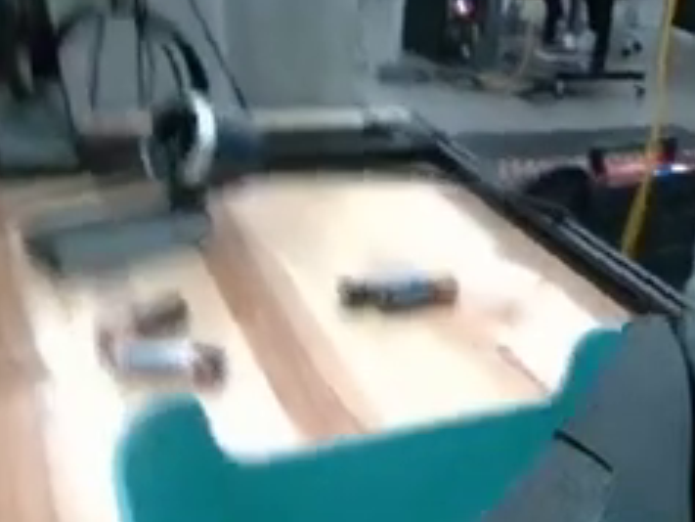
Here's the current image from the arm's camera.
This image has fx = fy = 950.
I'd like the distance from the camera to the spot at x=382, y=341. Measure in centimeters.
52.6cm or so.
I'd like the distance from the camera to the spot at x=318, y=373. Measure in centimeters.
49.5cm or so.
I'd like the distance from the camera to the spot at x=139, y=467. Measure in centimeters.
30.2cm or so.
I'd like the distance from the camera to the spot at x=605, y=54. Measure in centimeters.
537.3cm or so.
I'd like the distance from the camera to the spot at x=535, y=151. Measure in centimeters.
412.2cm or so.
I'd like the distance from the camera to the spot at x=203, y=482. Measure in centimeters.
32.8cm or so.
